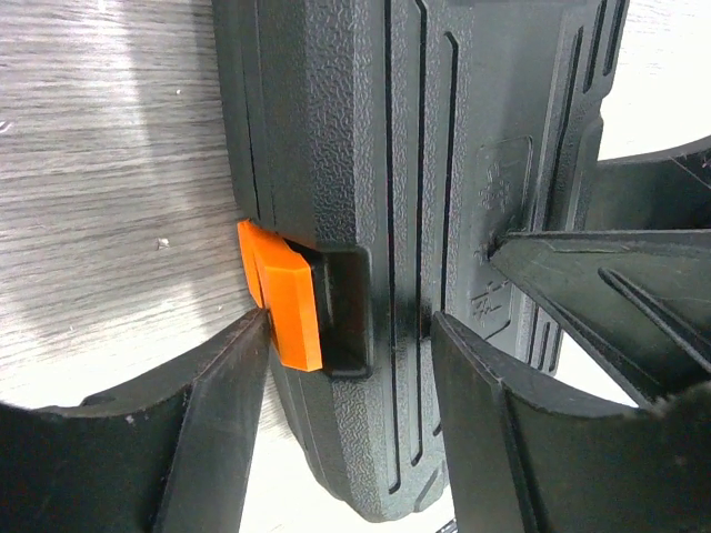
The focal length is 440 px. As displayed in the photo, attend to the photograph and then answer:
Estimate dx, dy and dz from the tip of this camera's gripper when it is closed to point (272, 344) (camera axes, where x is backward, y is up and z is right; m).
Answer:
(-0.002, -0.010, -0.027)

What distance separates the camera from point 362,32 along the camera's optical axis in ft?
0.29

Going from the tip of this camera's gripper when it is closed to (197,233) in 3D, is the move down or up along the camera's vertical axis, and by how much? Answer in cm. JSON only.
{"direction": "up", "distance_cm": 2.9}

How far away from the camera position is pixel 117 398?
0.238 ft

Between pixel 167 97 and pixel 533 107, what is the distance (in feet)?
0.38

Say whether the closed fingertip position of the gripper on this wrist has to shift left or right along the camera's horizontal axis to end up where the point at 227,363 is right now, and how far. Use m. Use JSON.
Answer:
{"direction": "left", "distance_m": 0.026}

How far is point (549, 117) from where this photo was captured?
145 millimetres

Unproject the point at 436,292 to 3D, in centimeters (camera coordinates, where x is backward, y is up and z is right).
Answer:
(-13.8, -0.8, 2.5)

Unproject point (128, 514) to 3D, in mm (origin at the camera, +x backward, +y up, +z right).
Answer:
(-62, -35, -33)

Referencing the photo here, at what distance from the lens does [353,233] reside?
0.11m

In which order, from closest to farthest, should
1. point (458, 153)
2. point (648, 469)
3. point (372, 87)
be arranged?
point (648, 469)
point (372, 87)
point (458, 153)

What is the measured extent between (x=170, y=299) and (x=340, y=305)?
7.4 centimetres

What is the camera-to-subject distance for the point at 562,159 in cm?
15.9

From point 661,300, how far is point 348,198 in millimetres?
107

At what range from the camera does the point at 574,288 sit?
0.15m

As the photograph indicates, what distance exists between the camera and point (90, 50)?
0.12 metres

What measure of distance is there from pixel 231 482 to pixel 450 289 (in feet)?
0.28

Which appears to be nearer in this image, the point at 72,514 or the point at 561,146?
the point at 72,514

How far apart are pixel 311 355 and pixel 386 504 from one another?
7.5 centimetres

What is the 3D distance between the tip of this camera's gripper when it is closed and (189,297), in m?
0.06

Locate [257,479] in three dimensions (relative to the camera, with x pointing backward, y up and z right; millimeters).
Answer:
(-219, -107, -50)

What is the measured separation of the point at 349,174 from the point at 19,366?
0.404 ft

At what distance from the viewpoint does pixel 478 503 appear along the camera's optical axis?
0.299 feet

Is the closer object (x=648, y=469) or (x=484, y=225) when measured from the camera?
(x=648, y=469)

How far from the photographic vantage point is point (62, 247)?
133mm

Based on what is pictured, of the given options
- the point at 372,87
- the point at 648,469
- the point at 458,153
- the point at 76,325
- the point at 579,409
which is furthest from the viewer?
the point at 76,325

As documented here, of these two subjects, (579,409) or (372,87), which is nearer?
(579,409)
